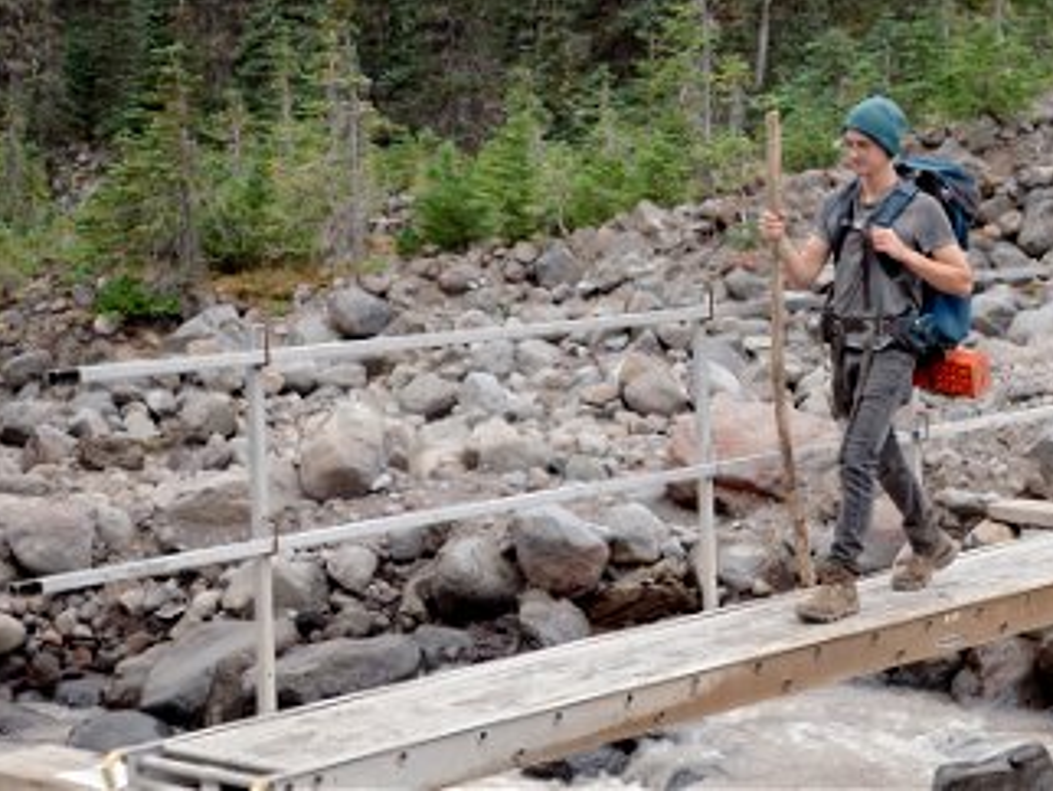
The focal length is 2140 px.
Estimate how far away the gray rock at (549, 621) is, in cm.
1031.2
